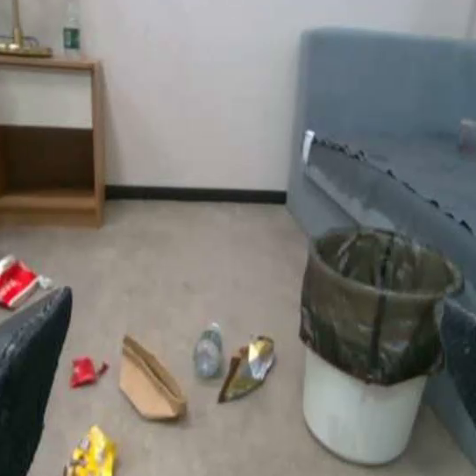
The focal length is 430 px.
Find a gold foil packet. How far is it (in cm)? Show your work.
Pixel: (251, 365)
Edge pixels: (230, 400), (266, 337)
Size in the image = sqrt((266 - 230)^2 + (400 - 337)^2) = 73 px
Real size ≈ 15.8 cm
Distance = focal length * real size / size in the image = 430 * 15.8 / 73 = 93.1 cm
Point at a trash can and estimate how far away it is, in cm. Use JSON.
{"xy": [350, 357], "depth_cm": 68.4}
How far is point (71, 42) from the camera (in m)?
1.563
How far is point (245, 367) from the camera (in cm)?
90.0
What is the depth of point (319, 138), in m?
1.452
